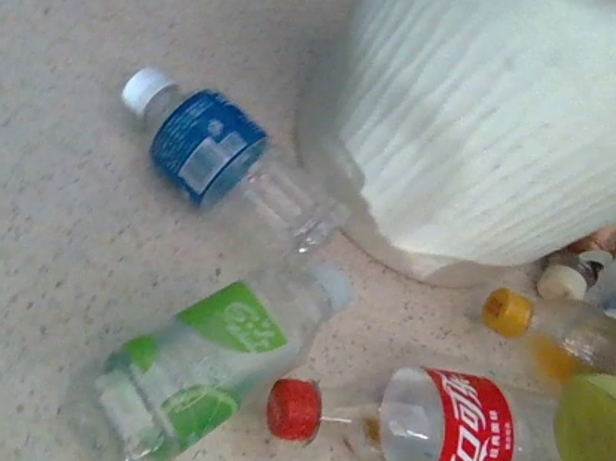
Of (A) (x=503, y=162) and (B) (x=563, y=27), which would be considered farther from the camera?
(A) (x=503, y=162)

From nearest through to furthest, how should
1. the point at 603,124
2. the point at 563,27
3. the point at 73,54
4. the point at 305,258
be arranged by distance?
the point at 563,27 → the point at 603,124 → the point at 305,258 → the point at 73,54

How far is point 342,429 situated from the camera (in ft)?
1.145

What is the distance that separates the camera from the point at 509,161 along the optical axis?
12.20 inches

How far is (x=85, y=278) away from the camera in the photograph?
1.056 feet

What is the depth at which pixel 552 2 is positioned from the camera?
24.5 cm

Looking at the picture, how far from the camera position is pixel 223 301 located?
0.956ft

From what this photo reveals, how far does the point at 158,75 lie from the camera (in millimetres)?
360

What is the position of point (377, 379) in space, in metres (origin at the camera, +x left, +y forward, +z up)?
(-0.043, 0.377, -0.094)

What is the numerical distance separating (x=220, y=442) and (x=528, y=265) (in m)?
0.298

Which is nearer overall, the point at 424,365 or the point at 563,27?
the point at 563,27

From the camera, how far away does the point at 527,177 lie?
314mm

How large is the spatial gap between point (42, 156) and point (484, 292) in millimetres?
331

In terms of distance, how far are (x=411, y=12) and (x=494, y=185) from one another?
104mm

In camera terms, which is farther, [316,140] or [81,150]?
[316,140]

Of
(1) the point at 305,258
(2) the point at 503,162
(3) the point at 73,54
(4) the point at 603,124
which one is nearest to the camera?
(4) the point at 603,124

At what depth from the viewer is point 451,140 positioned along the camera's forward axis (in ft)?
1.047

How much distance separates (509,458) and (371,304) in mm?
124

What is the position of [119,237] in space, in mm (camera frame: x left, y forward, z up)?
(114, 344, -4)

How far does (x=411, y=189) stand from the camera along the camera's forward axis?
35.8cm

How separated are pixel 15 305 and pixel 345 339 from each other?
0.653 feet

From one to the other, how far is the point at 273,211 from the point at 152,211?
85mm

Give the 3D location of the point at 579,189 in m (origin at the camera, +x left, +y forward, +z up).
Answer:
(-0.142, 0.315, 0.022)
